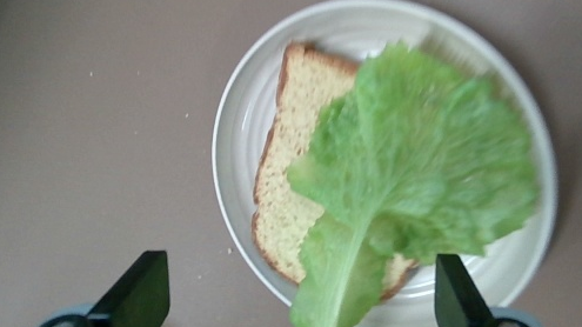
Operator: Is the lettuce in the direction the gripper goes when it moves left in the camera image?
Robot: no
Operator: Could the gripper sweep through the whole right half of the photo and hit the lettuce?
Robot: yes
